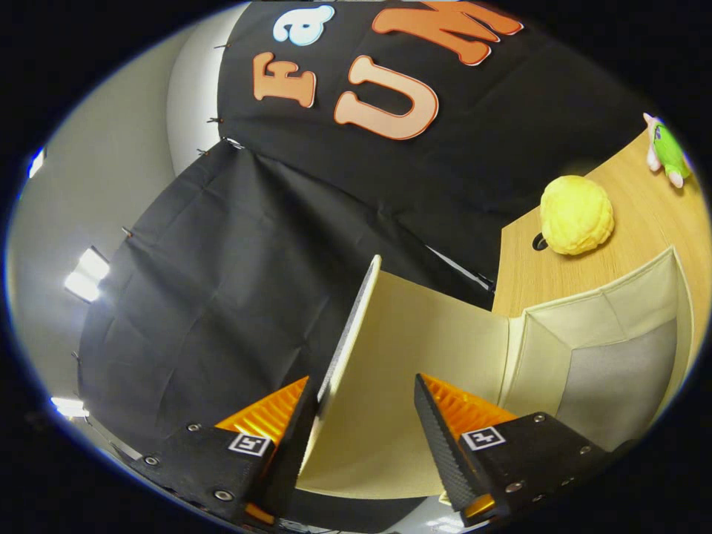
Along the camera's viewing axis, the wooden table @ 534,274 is 438 mm out.
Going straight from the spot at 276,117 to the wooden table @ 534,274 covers 1078 mm.
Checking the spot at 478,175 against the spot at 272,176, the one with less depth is the spot at 478,175.
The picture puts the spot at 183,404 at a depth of 595 mm.
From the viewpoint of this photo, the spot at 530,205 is 588 mm away.
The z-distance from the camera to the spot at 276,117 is 777 mm.
